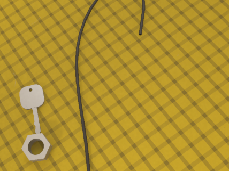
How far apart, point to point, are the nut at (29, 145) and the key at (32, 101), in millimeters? They're about 49 mm apart.
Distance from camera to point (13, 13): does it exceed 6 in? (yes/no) yes
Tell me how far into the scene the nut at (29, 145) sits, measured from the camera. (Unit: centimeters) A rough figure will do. 28 cm.
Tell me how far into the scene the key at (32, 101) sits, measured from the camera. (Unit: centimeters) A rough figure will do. It's 31 cm away.
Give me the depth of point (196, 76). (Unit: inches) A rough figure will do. About 13 in.
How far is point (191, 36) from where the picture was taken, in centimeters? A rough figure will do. 34 cm.
